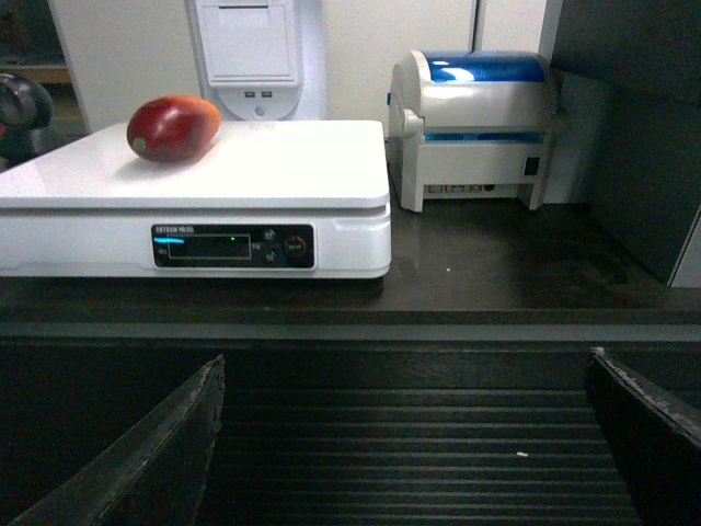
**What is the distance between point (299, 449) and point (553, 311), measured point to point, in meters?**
0.269

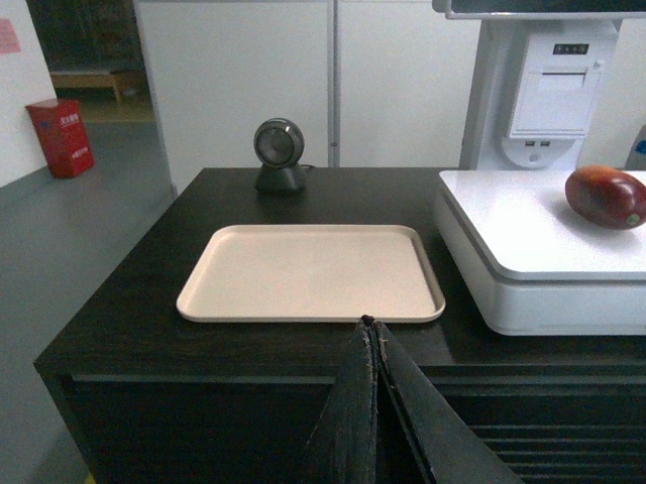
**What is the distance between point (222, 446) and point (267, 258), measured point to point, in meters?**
0.235

